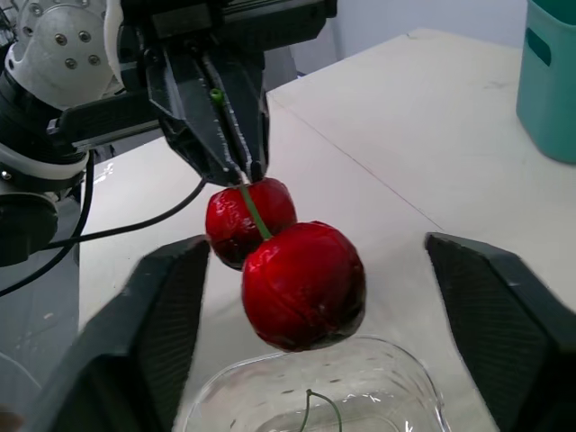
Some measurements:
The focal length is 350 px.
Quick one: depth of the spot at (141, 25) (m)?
Roughly 0.110 meters.
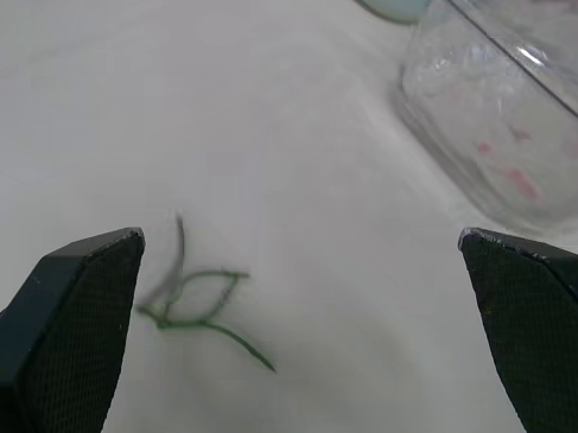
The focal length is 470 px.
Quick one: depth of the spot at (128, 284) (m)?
Roughly 0.090 meters.
